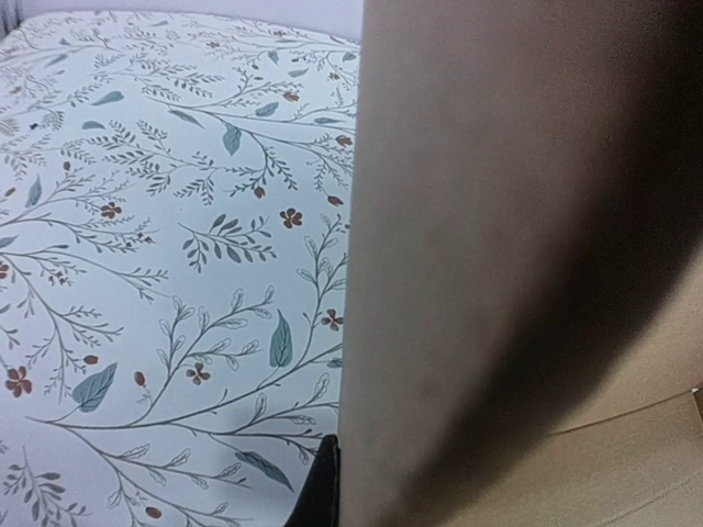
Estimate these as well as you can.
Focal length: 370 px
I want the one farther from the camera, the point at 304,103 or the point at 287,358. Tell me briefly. The point at 304,103.
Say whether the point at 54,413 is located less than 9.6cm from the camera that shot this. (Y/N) N
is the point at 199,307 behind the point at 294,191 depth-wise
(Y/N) N
